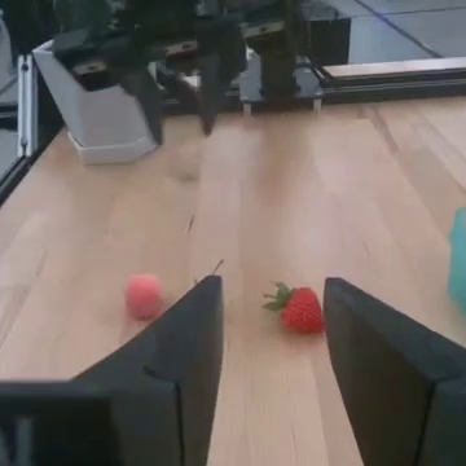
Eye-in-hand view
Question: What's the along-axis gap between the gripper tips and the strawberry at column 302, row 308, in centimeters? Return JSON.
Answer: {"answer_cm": 16.8}

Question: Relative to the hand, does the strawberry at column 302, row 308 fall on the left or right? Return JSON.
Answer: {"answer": "right"}

